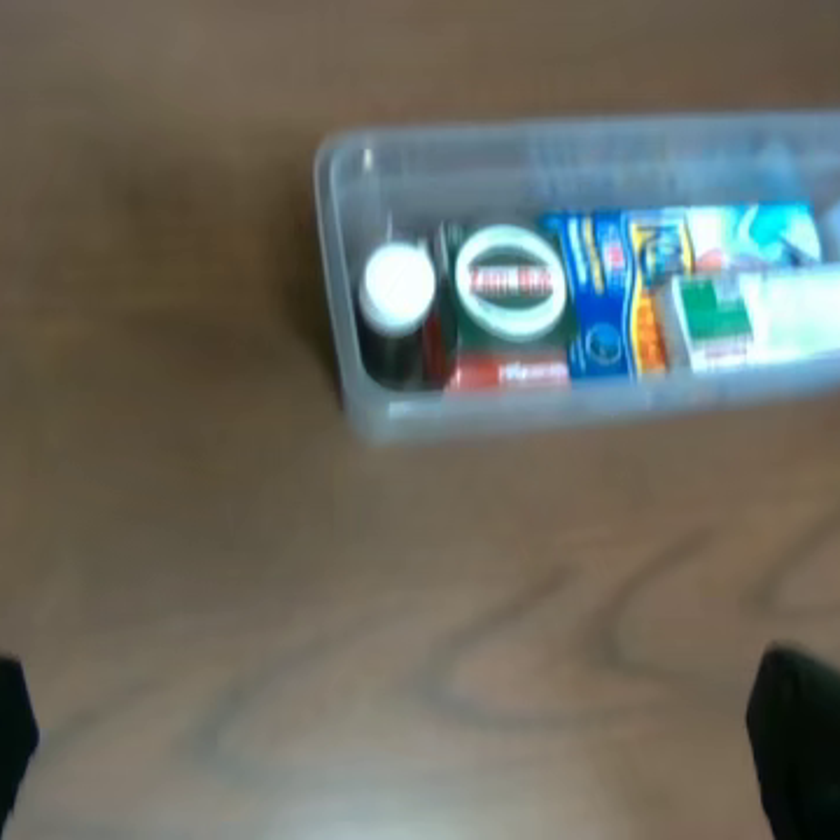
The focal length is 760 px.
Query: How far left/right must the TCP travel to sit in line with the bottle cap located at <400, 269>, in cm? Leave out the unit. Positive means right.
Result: 1.2
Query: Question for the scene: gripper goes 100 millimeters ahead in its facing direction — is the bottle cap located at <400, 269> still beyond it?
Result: yes
